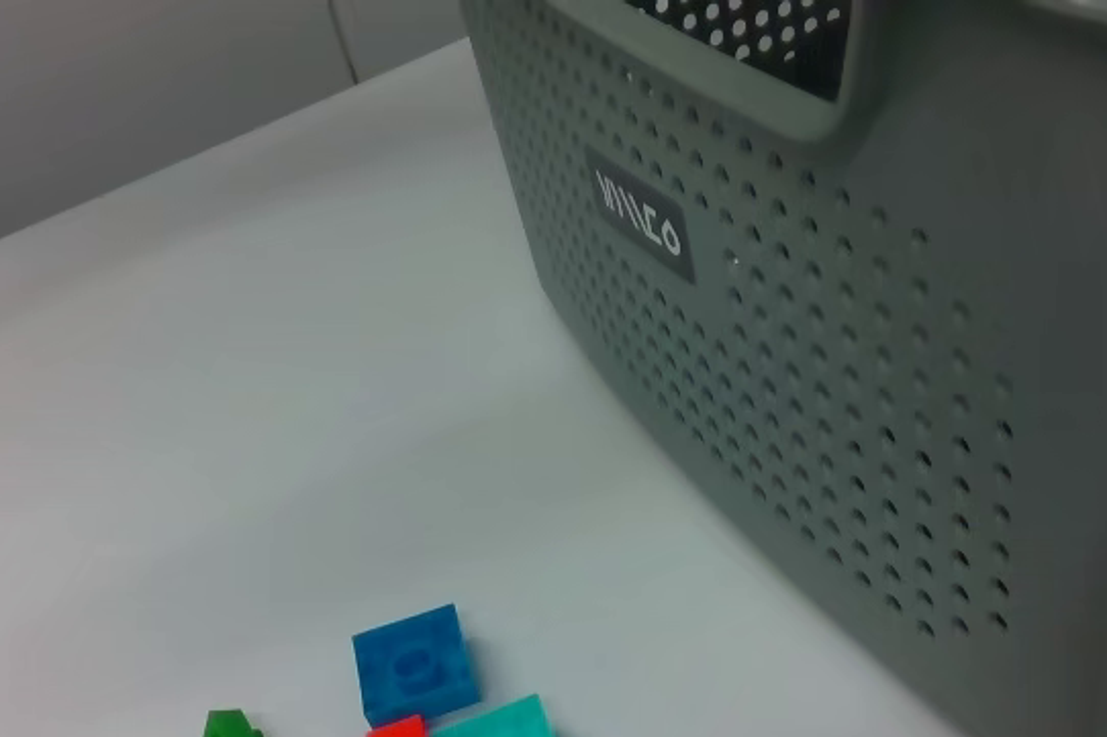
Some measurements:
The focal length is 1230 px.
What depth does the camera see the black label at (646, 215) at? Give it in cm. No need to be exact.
31
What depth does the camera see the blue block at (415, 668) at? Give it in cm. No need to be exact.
35
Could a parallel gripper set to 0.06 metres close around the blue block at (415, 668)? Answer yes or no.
yes
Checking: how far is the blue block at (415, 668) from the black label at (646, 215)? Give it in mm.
140
